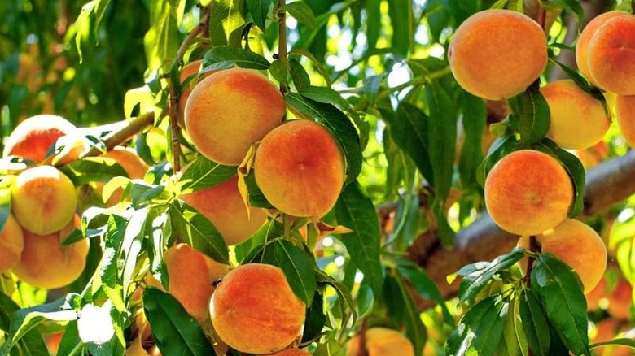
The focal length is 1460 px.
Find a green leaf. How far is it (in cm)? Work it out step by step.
Position in the image: (441, 137)
Edge pixels: (435, 81), (444, 201)
Size in pixels = √((444 - 435)² + (201 - 81)²) = 120 px
Physical size ≈ 10.5 cm
Distance = focal length × physical size / size in pixels = 1460 × 10.5 / 120 = 127.8 cm
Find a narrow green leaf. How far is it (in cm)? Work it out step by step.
Position in the image: (361, 233)
Edge pixels: (348, 184), (378, 296)
Size in pixels = √((378 - 348)² + (296 - 184)²) = 116 px
Physical size ≈ 9.2 cm
Distance = focal length × physical size / size in pixels = 1460 × 9.2 / 116 = 115.8 cm
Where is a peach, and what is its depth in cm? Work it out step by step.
Position in the image: (232, 113)
Edge pixels: (193, 143), (272, 82)
Size in pixels = √((272 - 193)² + (143 - 82)²) = 100 px
Physical size ≈ 6.9 cm
Distance = focal length × physical size / size in pixels = 1460 × 6.9 / 100 = 100.7 cm
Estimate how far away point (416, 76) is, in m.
1.304
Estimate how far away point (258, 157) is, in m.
0.982
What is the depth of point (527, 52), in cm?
106.5
